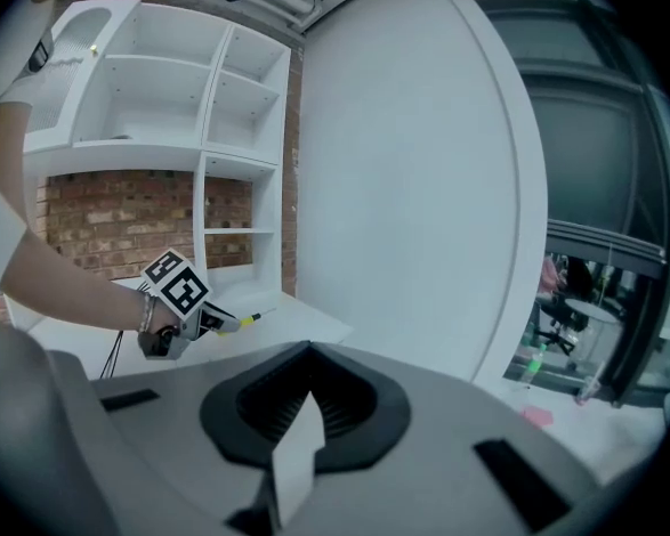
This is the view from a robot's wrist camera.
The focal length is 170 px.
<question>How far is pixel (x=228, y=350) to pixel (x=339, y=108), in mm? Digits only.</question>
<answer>1062</answer>
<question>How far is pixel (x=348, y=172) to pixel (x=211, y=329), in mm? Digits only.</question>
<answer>760</answer>
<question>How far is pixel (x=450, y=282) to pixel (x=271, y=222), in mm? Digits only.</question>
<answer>681</answer>
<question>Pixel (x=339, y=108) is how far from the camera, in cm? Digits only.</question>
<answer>66</answer>
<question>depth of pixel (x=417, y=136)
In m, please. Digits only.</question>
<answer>0.50</answer>
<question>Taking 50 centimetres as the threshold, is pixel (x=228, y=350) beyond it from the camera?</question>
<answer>no</answer>
